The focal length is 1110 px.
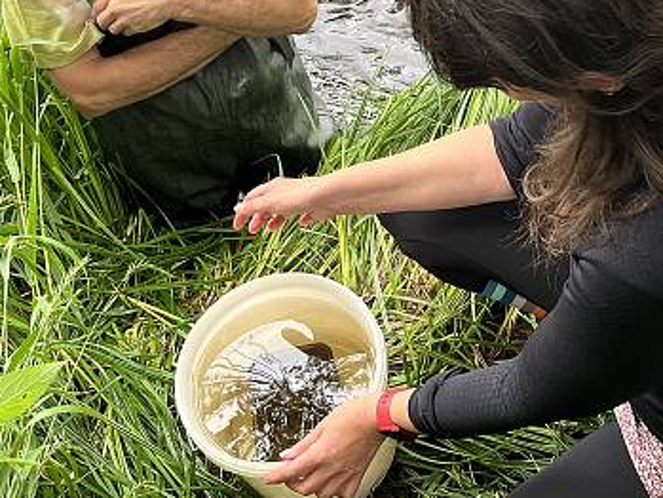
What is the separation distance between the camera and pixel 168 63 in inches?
96.1

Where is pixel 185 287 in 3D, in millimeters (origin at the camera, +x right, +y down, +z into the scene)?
(-339, 88, 2643)

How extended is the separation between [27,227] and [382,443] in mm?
878

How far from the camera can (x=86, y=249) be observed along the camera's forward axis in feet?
8.38

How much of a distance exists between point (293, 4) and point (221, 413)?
2.92ft

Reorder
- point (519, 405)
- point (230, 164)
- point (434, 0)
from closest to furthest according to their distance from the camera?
point (434, 0)
point (519, 405)
point (230, 164)

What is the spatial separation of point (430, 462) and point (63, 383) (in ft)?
2.42

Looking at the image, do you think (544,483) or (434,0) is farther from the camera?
(544,483)

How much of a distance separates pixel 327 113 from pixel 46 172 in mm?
886

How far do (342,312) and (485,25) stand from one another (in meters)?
1.09

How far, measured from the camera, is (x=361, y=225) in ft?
8.54

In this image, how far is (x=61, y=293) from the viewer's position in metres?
2.30

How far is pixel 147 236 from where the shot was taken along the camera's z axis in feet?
9.01

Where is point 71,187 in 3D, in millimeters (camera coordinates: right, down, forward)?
(-588, -143, 2568)

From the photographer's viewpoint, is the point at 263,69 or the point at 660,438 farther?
the point at 263,69

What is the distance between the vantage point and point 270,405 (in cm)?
234

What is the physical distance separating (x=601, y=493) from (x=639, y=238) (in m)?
0.68

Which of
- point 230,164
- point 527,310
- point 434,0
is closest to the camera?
point 434,0

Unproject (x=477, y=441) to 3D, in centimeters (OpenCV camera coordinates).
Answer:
(30, 39, 227)

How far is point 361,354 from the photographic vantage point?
236 centimetres

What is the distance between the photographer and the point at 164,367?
8.03 ft

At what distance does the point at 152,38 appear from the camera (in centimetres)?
243

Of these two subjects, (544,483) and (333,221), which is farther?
(333,221)
